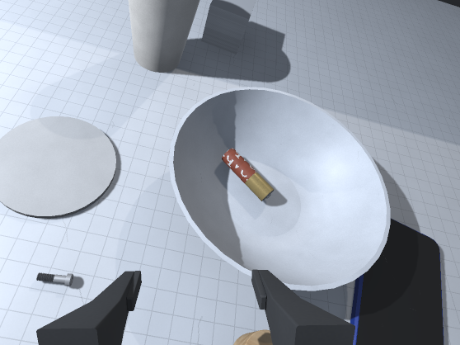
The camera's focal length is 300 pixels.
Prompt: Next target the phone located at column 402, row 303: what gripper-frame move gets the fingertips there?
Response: Right 0.157 meters; down 0.084 meters; forward 0.087 meters

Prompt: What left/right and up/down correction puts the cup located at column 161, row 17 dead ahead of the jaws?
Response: Left 0.029 meters; up 0.131 meters

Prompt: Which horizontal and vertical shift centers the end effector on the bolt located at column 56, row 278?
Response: Left 0.089 meters; down 0.043 meters

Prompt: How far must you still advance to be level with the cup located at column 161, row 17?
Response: 0.179 meters

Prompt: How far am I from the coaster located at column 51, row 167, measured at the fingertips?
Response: 0.165 meters

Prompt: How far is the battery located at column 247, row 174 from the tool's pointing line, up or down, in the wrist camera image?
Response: Up 0.005 meters

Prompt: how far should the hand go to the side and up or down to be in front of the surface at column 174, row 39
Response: Left 0.020 meters; up 0.117 meters

